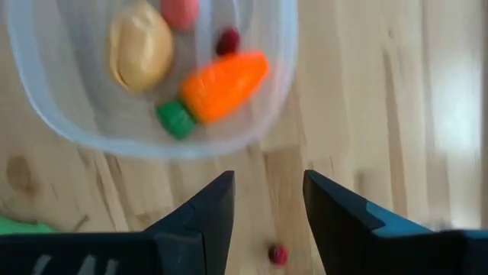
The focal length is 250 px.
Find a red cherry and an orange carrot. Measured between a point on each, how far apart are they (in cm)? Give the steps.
Red cherry: at (229, 40), depth: about 20.7 cm
Orange carrot: at (221, 86), depth: about 18.2 cm
Offset across the image: about 4.4 cm
Depth offset = 20.7 - 18.2 = 2.5 cm
Total distance = sqrt(offset across the image^2 + depth offset^2) = sqrt(4.4^2 + 2.5^2) = 5.1 cm
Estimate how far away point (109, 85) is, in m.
0.204
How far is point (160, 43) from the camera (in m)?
0.164
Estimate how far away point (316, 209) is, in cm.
9.0
